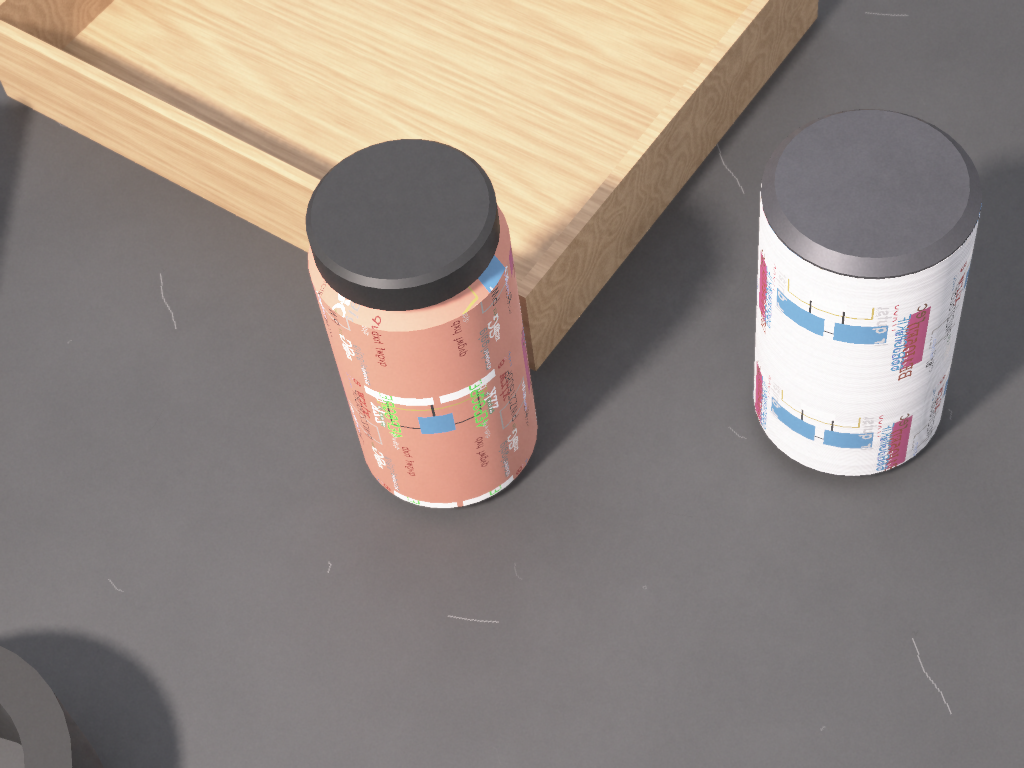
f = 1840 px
distance between the jar @ 424,320 and pixel 432,466 (centimetres) ... 8.0
distance between the can @ 860,287 and pixel 145,598 (centimetres) ... 26.8
distance between pixel 190,446 and pixel 68,619 (centimetres) ... 7.7
